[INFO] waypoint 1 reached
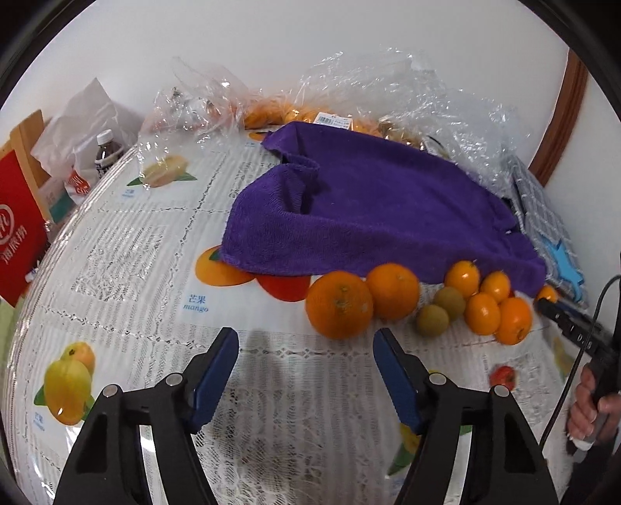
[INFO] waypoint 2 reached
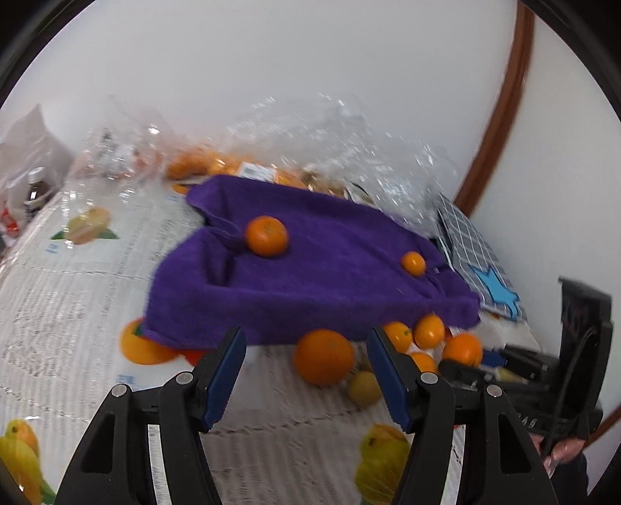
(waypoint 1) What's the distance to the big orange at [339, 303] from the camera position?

~5 in.

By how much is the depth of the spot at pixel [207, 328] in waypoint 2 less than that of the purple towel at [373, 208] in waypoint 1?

4 in.

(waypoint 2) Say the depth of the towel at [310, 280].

~9 in.

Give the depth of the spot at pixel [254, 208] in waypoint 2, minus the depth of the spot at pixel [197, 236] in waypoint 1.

5 in.

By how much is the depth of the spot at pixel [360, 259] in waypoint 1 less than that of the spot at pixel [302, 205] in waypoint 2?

6 in.

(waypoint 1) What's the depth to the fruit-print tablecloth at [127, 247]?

~6 in.

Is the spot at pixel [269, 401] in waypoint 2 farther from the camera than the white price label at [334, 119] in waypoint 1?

No.

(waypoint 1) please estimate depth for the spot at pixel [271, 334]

~5 in.

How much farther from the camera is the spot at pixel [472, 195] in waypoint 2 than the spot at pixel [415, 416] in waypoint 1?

21 in.

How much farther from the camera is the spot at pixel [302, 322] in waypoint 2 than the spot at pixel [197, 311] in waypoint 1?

1 in.

